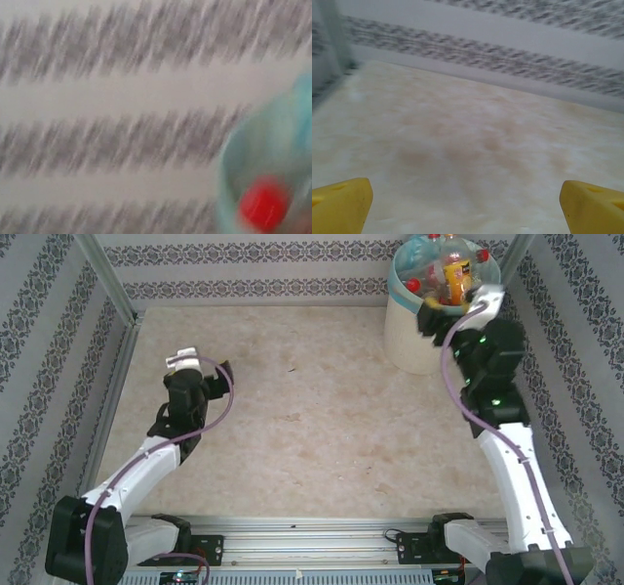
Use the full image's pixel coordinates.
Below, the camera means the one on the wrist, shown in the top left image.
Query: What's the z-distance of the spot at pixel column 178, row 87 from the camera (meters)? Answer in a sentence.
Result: The spot at pixel column 178, row 87 appears at a camera distance of 0.539 meters.
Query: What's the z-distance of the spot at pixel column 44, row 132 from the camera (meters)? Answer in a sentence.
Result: The spot at pixel column 44, row 132 appears at a camera distance of 0.622 meters.
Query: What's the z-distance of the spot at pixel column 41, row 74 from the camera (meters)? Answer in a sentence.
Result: The spot at pixel column 41, row 74 appears at a camera distance of 0.579 meters.
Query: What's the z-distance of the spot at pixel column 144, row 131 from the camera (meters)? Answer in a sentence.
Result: The spot at pixel column 144, row 131 appears at a camera distance of 0.581 meters.
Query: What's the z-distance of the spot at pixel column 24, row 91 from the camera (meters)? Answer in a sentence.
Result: The spot at pixel column 24, row 91 appears at a camera distance of 0.598 meters.
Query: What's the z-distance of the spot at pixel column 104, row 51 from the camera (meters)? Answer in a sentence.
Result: The spot at pixel column 104, row 51 appears at a camera distance of 0.542 meters.
